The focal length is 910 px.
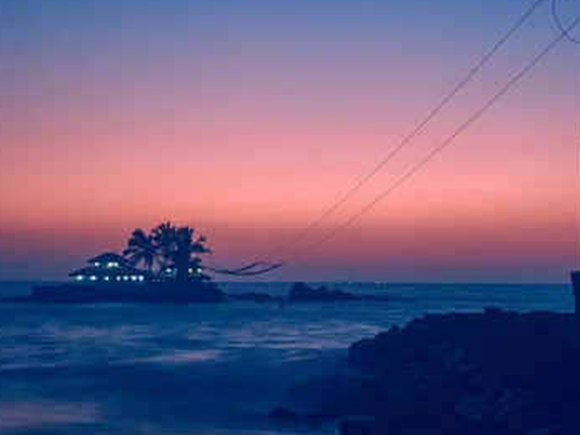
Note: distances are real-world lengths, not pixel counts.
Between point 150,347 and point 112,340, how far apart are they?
6483 millimetres

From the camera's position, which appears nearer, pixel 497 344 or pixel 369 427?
pixel 369 427

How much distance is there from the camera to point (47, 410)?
26119 mm

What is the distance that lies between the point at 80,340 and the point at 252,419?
34.0m

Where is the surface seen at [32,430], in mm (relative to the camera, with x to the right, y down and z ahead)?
(-6113, 5097, 22207)

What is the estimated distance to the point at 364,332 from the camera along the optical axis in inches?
2395

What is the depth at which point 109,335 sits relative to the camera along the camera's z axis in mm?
60942

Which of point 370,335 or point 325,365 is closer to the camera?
point 325,365

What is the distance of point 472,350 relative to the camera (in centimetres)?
2209

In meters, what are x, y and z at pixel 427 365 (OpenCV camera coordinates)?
(3.71, 4.01, 24.27)

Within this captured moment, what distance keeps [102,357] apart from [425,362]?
76.3ft

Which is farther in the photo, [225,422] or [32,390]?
[32,390]

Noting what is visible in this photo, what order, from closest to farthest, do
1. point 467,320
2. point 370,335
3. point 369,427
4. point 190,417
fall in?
point 369,427 < point 190,417 < point 467,320 < point 370,335

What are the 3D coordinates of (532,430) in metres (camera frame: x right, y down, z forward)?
(4.01, 3.53, 14.71)

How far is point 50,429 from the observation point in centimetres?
2244

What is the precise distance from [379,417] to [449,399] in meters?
1.60

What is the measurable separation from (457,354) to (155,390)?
1278 centimetres

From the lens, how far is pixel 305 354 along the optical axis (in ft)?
145

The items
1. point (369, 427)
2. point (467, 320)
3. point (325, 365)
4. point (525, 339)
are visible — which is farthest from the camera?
point (325, 365)

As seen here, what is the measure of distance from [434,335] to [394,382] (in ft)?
17.0

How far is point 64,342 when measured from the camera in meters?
54.4

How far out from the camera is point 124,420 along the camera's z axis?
78.4ft

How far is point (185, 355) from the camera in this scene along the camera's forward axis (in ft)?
145
